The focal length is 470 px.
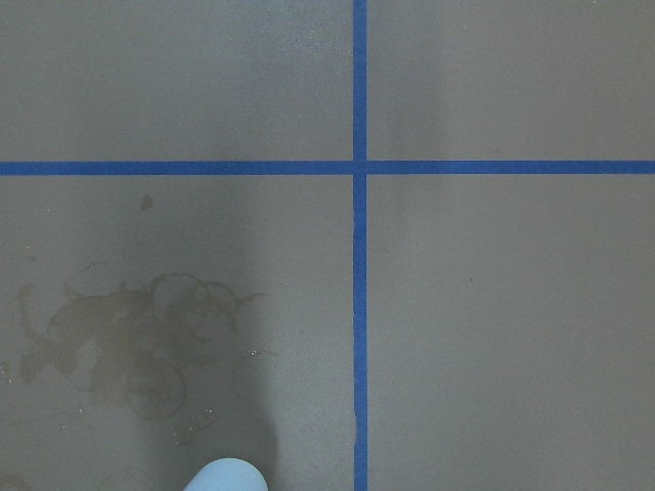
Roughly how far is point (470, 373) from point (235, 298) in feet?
0.602

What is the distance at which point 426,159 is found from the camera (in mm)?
349

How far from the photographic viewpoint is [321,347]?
0.349 metres

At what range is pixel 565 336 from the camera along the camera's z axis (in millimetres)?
355

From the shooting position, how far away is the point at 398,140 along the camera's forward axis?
348 millimetres

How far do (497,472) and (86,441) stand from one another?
1.007ft

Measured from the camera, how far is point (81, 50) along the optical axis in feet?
1.113

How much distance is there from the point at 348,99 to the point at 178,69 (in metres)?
0.125

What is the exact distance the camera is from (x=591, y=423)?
14.08 inches

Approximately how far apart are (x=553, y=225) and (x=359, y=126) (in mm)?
162

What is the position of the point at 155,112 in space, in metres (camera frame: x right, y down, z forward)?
(-0.125, -0.095, 0.342)

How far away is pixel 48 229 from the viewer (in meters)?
0.341

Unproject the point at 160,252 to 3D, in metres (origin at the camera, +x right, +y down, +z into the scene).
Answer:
(-0.122, 0.006, 0.344)

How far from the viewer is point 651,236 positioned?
0.356 meters

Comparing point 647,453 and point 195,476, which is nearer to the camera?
point 195,476

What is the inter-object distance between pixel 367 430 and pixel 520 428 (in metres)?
0.116

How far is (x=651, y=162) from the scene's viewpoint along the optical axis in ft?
1.163

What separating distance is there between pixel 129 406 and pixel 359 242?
8.16 inches

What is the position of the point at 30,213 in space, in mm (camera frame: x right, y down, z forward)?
(-215, -22, 340)
